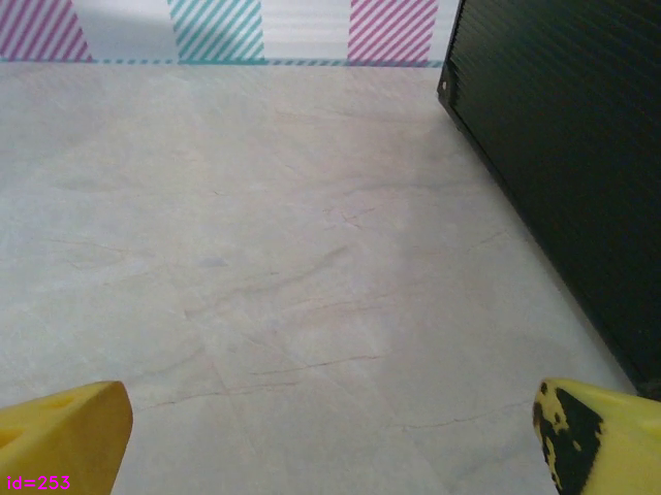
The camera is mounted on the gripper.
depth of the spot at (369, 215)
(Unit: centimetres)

about 25.4 cm

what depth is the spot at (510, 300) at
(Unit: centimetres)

about 21.2 cm

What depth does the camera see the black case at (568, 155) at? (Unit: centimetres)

about 19.8 cm

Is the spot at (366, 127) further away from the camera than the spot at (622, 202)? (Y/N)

Y

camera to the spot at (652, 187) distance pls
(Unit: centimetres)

about 15.5 cm

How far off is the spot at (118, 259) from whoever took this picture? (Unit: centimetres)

about 22.3 cm

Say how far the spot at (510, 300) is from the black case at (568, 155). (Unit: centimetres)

about 7.8 cm

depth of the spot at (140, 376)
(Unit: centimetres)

about 17.8 cm

